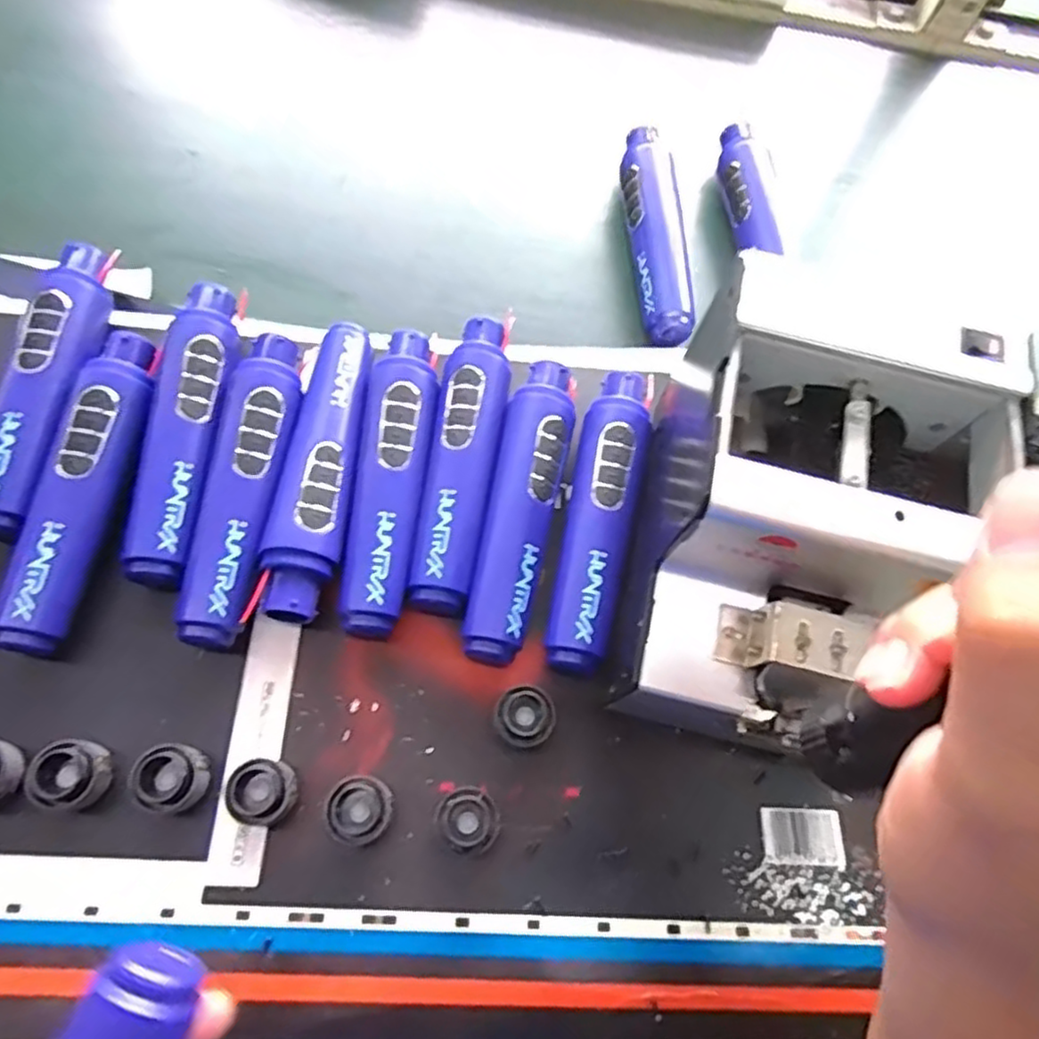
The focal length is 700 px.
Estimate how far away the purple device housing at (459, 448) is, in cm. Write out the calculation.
Edges: (488, 317), (437, 613)
Actual size ~ 16.8 cm
Size in pixels = sqrt((488 - 437)**2 + (613 - 317)**2) = 300 px
Depth = focal length * actual size / size in pixels = 700 * 16.8 / 300 = 39.2 cm
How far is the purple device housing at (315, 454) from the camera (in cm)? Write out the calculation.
Edges: (356, 326), (283, 621)
Actual size ~ 16.6 cm
Size in pixels = sqrt((356 - 283)**2 + (621 - 326)**2) = 304 px
Depth = focal length * actual size / size in pixels = 700 * 16.6 / 304 = 38.2 cm
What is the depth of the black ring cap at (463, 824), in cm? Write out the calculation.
Edges: (467, 786), (467, 854)
Actual size ~ 3.2 cm
Size in pixels = 854 - 786 = 68 px
Depth = focal length * actual size / size in pixels = 700 * 3.2 / 68 = 32.9 cm
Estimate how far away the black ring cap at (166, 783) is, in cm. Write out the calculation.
Edges: (129, 779), (212, 779)
Actual size ~ 3.8 cm
Size in pixels = 212 - 129 = 83 px
Depth = focal length * actual size / size in pixels = 700 * 3.8 / 83 = 32.0 cm
